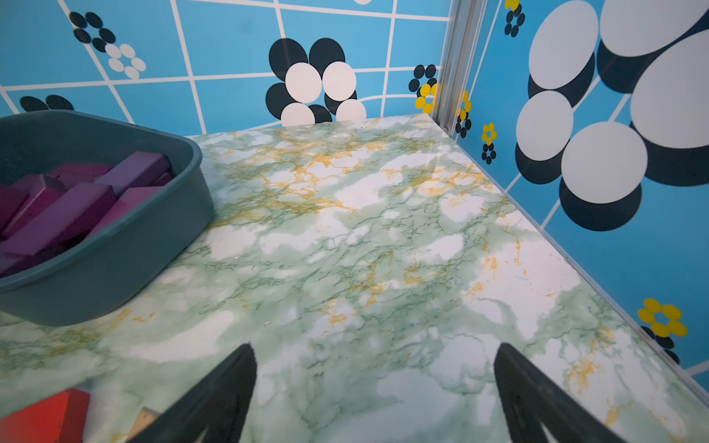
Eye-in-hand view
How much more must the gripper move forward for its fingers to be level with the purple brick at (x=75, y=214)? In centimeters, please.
about 9.8 cm
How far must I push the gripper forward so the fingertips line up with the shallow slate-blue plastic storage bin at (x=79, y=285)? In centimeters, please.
about 5.8 cm
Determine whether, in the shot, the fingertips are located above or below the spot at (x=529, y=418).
above
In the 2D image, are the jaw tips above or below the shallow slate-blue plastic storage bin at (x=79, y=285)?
below
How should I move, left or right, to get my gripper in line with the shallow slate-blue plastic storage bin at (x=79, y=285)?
left
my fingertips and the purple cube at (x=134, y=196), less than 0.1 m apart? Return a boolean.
false
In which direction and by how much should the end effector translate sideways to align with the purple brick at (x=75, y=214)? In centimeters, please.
left 21.6 cm
